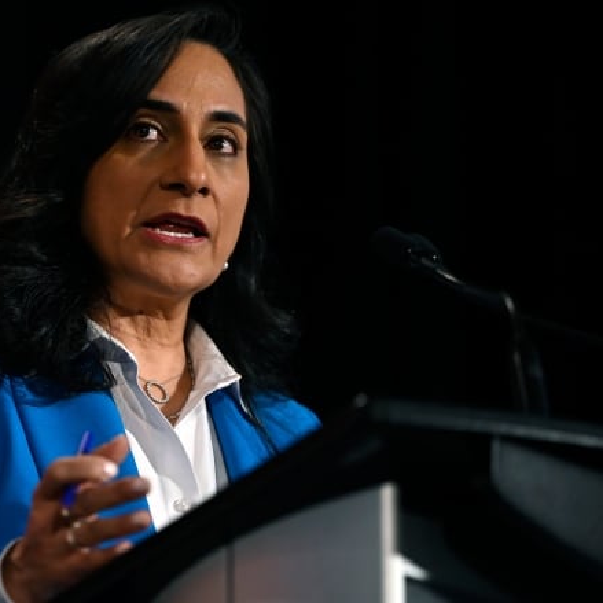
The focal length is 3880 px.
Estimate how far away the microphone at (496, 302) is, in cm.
242.8
